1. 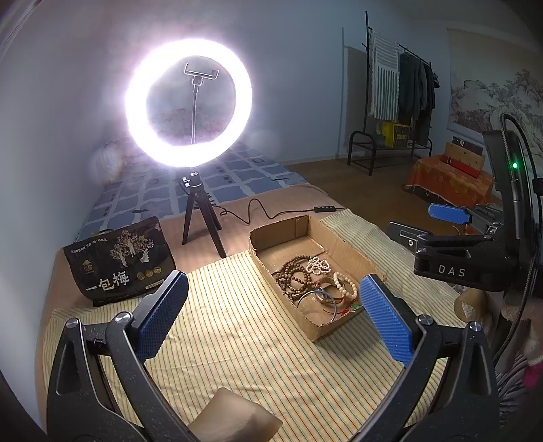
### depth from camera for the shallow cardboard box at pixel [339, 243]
43.0 cm

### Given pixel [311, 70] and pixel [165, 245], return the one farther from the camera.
pixel [311, 70]

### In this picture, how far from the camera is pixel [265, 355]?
27.3 cm

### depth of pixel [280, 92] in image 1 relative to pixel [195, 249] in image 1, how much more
112.9 cm

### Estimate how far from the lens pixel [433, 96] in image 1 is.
159.1 cm

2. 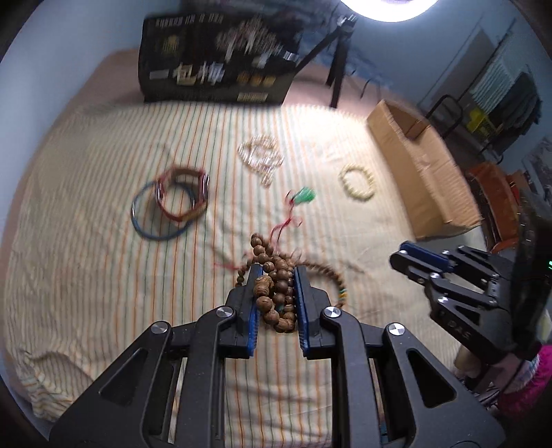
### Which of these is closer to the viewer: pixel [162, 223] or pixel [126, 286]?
pixel [126, 286]

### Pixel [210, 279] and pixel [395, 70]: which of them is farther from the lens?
pixel [395, 70]

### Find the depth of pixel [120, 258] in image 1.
32.6 cm

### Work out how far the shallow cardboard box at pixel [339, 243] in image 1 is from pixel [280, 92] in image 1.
165.6 cm

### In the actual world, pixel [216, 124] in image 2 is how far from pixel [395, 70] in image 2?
196.7 cm

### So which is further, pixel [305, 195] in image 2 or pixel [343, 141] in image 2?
pixel [343, 141] in image 2

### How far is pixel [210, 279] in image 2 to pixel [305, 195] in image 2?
14.0 cm

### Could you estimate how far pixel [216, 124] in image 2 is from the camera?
26.6 cm

